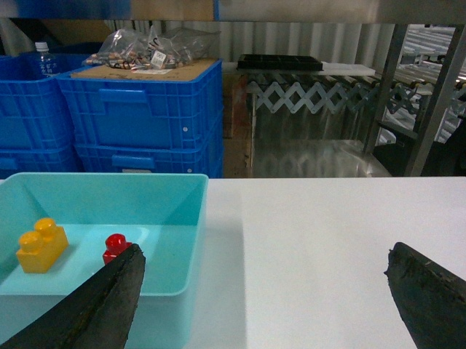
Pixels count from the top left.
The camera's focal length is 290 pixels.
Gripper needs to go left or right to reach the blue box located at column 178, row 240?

left

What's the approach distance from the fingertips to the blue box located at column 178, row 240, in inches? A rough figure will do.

approximately 11 inches

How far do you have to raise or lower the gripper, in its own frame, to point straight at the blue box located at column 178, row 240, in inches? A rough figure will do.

10 inches down

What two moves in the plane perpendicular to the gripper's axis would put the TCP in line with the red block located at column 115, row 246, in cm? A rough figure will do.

17 centimetres left / 20 centimetres down

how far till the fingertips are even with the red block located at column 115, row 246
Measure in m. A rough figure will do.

approximately 0.21 metres

